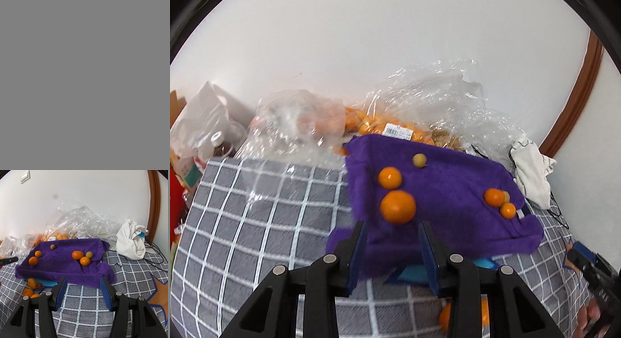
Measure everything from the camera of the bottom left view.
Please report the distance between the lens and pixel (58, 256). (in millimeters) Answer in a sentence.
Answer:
Along the camera's viewing axis, pixel (58, 256) is 333mm out.
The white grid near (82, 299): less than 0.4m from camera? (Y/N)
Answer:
Y.
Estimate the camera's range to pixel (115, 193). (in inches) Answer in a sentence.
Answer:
In camera coordinates, pixel (115, 193) has a depth of 12.7in.
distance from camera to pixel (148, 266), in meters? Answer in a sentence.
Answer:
Pixel (148, 266) is at a depth of 0.238m.
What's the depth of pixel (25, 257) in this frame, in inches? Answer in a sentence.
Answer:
The camera is separated from pixel (25, 257) by 14.0in.
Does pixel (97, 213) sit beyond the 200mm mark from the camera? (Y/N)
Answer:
Y.
